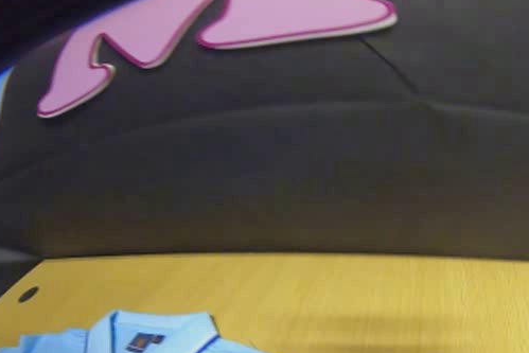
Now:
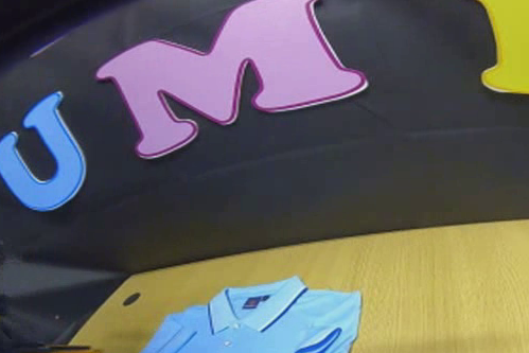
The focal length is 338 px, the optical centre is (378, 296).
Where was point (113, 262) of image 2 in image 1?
[24, 242]
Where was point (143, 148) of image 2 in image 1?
[46, 104]
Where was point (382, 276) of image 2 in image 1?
[336, 333]
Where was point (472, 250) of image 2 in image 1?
[480, 309]
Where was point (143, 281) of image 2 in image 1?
[49, 272]
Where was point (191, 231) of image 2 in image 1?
[99, 216]
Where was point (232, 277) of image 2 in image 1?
[135, 288]
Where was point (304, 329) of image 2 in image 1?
out of view
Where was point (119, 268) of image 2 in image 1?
[30, 250]
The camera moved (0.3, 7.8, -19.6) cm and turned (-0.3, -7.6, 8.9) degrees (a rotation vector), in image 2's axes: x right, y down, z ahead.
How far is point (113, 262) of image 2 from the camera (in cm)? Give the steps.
Match in image 1: (24, 242)
Lens distortion: too large to triangulate
Depth by eye ≈ 64.3 cm
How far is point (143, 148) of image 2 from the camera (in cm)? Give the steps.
Match in image 1: (46, 104)
Lens distortion: too large to triangulate
Depth by eye ≈ 43.4 cm
